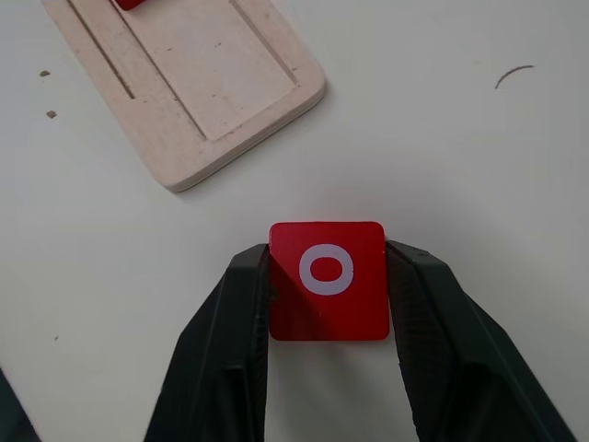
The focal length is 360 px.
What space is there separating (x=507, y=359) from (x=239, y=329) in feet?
0.150

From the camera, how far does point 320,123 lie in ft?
0.402

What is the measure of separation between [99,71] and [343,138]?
87 mm

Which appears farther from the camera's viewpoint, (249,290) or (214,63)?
(214,63)

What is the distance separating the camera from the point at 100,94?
12.3 cm

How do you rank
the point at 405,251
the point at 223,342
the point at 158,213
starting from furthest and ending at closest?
1. the point at 158,213
2. the point at 405,251
3. the point at 223,342

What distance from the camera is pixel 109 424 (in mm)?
107

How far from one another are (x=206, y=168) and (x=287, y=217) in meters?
0.030

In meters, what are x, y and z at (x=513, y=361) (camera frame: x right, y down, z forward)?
(0.037, 0.024, 0.060)

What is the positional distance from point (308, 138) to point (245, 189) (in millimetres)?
27

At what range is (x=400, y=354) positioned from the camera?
0.087m

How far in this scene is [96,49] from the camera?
126 millimetres

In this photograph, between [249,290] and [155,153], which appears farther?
[155,153]

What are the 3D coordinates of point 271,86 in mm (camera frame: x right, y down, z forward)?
(-6, -45, 121)

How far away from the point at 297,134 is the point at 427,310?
0.075 metres

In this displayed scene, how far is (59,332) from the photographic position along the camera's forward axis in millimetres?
114

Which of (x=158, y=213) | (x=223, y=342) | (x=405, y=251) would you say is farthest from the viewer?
(x=158, y=213)

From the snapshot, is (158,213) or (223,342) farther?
(158,213)

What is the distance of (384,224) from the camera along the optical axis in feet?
0.378

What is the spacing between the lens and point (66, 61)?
5.24 inches

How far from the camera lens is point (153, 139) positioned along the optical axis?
117mm

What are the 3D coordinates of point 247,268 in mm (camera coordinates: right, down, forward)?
(-9, 10, 79)
